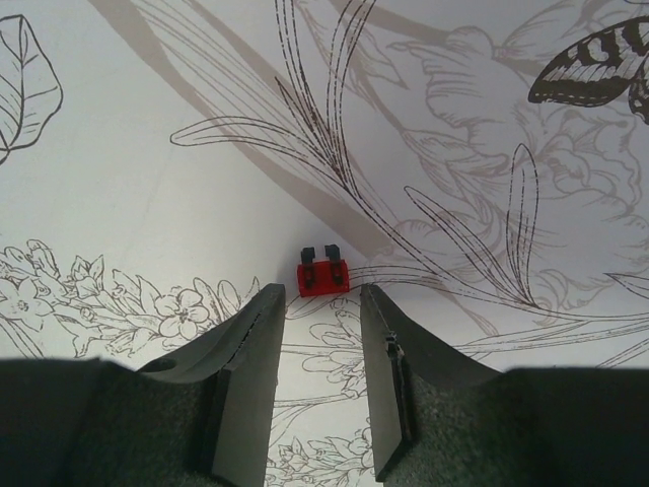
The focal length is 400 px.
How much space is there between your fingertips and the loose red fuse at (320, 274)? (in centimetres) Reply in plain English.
Straight-line range from the fingertips to the loose red fuse at (320, 274): 0.8 cm.

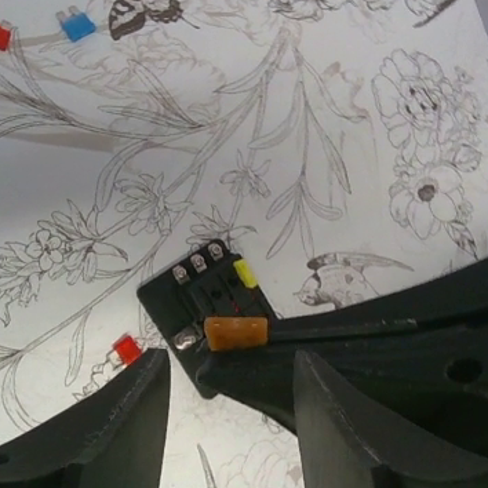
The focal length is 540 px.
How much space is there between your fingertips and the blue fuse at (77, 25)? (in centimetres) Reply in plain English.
Straight-line range from the fingertips to the blue fuse at (77, 25): 28.5 cm.

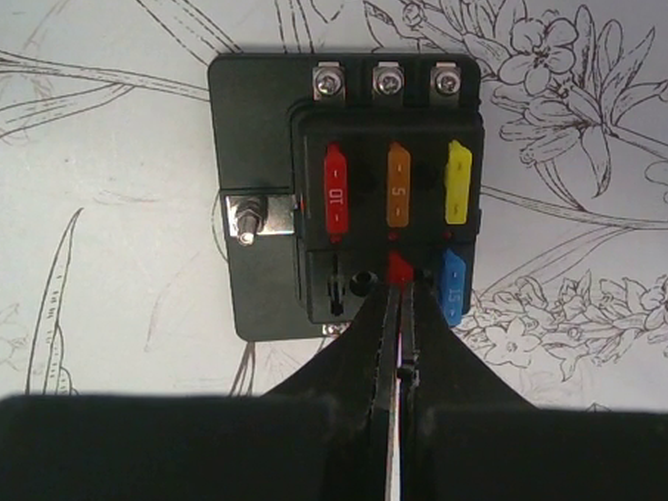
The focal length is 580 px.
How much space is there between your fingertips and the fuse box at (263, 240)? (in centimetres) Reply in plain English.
Straight-line range from the fingertips to the fuse box at (263, 240): 4.1 cm.

